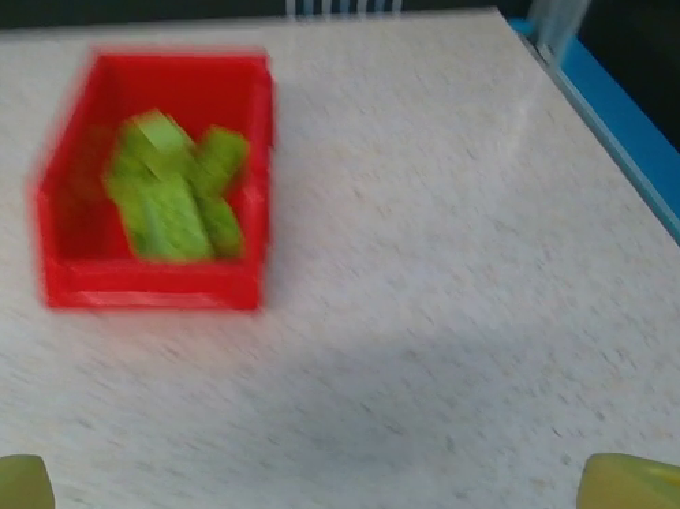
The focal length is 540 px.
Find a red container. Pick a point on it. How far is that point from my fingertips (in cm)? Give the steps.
Where the fingertips would meet: at (313, 482), depth ≈ 9.3 cm
Red container: at (89, 268), depth ≈ 28.2 cm
Ahead = object depth - fingertip depth = 28.2 - 9.3 = 18.9 cm
Right of the fingertips ≈ -11.6 cm
Down from the fingertips ≈ -4.3 cm
Total distance = √(ahead² + right² + down²) = √(18.9² + (-11.6)² + (-4.3)²) = 22.6 cm
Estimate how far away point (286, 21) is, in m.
0.541
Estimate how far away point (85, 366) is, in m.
0.298
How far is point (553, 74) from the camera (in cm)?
54.1
